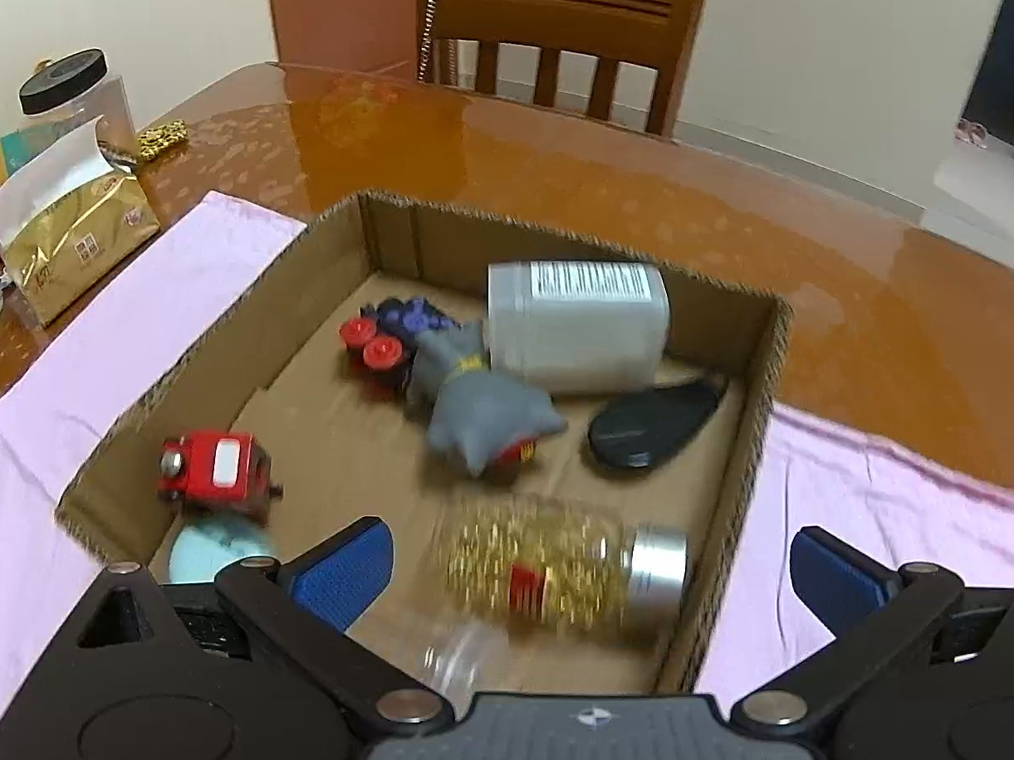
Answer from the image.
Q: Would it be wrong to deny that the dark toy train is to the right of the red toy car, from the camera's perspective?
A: yes
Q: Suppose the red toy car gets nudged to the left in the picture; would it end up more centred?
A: no
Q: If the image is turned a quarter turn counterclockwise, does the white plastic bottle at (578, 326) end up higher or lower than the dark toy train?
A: higher
